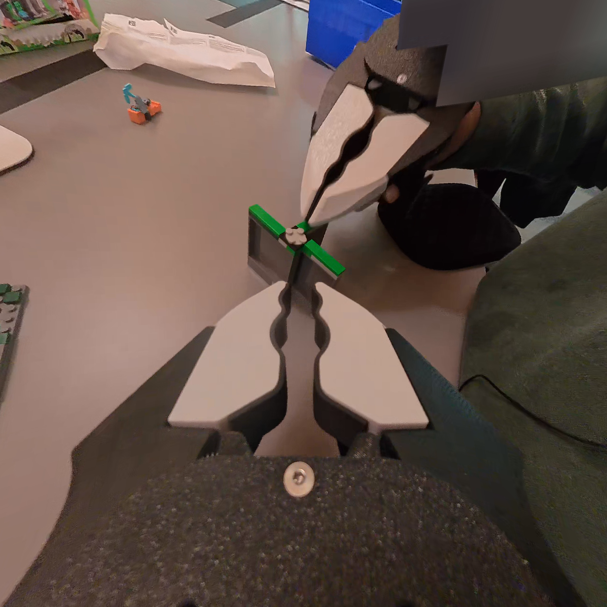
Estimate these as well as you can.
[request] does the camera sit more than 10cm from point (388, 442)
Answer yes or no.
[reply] no
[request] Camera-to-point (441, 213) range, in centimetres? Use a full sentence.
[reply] Measured from the camera, point (441, 213) is 31.0cm away.
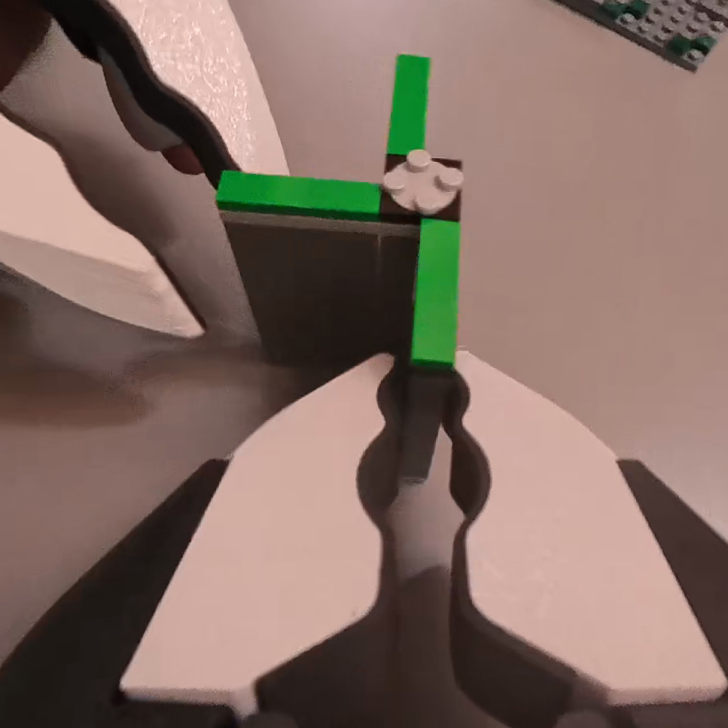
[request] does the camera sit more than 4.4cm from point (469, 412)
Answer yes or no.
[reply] yes
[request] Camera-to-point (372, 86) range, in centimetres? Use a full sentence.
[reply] Measured from the camera, point (372, 86) is 23.9cm away.
